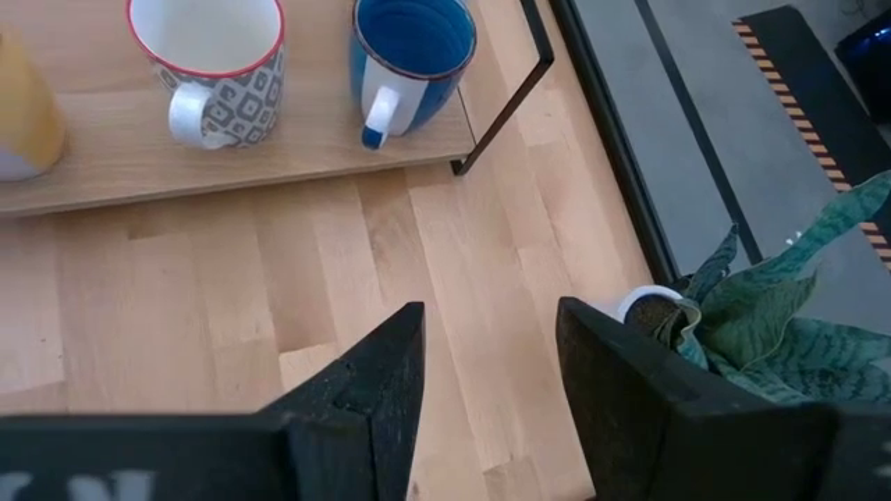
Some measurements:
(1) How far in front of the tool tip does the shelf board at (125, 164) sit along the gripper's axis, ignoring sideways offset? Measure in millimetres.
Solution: 221
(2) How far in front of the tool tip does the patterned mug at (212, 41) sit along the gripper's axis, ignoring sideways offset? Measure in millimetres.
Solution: 202
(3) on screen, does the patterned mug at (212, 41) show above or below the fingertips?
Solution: above
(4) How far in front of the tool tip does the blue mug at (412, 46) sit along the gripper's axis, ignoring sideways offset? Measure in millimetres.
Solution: 289
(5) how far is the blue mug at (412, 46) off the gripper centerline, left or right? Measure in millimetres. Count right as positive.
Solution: -38
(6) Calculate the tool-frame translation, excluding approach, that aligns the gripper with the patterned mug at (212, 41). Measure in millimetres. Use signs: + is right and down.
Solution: (-153, -78)
